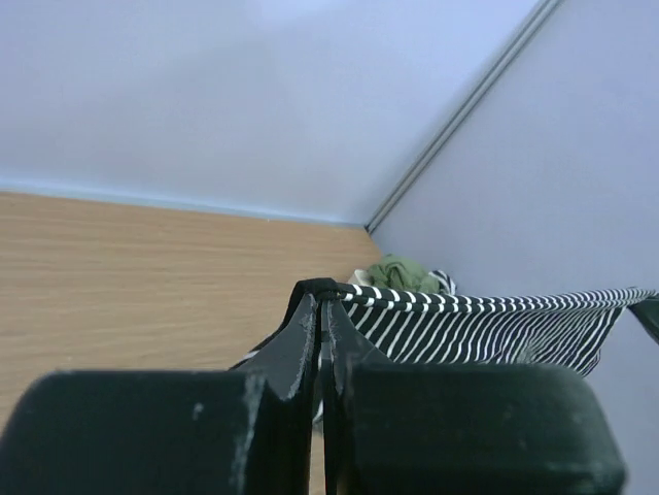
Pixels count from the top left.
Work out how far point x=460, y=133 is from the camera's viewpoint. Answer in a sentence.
The depth at point x=460, y=133 is 101.5 cm.
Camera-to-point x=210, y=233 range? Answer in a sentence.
From the lens, point x=210, y=233 is about 83.1 cm away.
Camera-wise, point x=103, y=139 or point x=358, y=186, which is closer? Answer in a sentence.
Looking at point x=103, y=139 and point x=358, y=186, what sits nearer the lens is point x=103, y=139.
